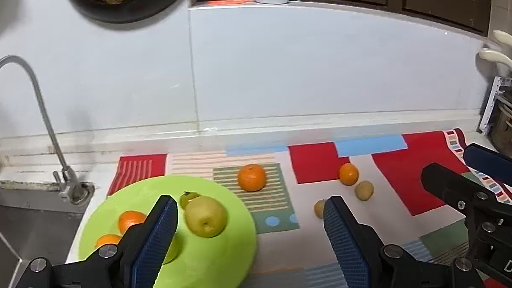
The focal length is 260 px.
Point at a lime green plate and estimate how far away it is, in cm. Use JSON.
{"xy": [211, 273], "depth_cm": 24.7}
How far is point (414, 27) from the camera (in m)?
0.38
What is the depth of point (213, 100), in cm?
41.7
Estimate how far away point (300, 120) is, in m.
0.45
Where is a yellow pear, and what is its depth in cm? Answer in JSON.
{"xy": [206, 216], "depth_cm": 27.8}
